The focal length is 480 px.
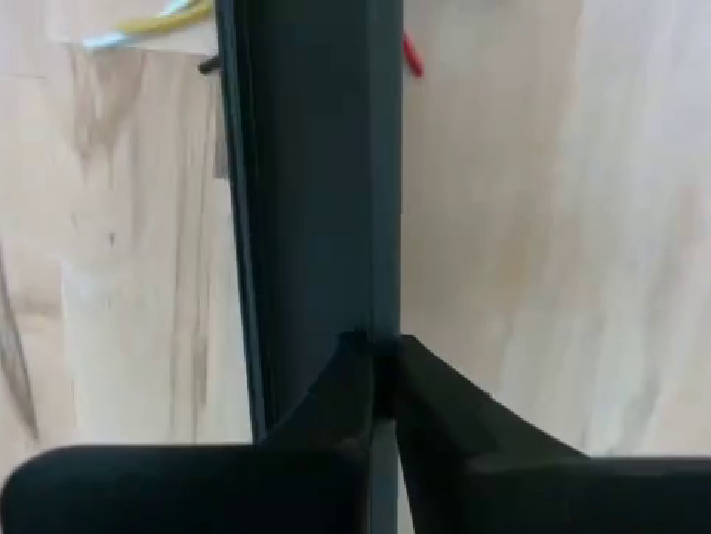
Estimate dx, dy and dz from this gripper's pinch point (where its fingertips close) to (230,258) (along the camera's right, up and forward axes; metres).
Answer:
(-0.041, 0.022, 0.024)

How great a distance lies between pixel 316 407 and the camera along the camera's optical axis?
0.069 m

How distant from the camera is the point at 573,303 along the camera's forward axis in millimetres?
133

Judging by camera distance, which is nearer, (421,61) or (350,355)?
(350,355)

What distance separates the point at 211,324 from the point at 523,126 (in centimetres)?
10.1

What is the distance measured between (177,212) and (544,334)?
0.108 meters

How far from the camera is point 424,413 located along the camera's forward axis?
7.3cm

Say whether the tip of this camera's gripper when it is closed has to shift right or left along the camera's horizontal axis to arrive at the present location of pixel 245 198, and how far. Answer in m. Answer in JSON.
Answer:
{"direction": "left", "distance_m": 0.035}

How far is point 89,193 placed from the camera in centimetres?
13.2

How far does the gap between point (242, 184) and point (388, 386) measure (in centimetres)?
6.8

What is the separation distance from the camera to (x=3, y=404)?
15.0 cm

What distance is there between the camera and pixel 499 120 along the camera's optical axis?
0.122m

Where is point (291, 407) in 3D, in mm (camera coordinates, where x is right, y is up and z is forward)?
(-19, -41, 141)

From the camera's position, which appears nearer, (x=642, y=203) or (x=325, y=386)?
(x=325, y=386)

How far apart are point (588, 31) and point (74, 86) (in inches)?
5.15

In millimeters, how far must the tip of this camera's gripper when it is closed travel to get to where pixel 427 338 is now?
31

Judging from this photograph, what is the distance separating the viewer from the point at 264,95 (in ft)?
0.405

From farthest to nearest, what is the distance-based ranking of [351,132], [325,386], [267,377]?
[267,377] → [351,132] → [325,386]

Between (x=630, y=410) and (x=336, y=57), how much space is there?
0.415ft

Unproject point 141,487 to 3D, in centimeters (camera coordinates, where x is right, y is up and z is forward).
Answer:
(-1.5, -1.6, 3.3)

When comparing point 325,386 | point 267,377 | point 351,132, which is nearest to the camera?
point 325,386

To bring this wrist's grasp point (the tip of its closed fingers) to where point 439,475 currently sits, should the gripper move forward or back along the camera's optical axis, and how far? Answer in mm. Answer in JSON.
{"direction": "back", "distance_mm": 42}

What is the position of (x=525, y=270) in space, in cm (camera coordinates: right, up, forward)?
(4.6, -0.1, 13.1)

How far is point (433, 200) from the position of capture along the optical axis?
0.417 feet

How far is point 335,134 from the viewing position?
0.390 ft

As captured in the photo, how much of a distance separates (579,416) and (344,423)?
0.104 m
